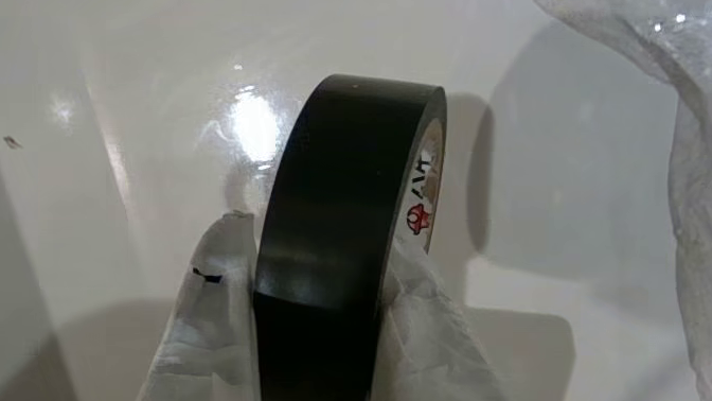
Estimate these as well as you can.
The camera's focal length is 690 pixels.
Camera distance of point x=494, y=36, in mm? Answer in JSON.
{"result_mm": 204}
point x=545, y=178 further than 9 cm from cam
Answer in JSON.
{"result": true}
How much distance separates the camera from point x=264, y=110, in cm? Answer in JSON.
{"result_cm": 22.5}
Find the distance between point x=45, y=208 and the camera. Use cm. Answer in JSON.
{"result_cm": 25.4}
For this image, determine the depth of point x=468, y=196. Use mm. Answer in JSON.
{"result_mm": 215}
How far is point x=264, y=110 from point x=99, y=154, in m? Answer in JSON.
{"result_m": 0.067}
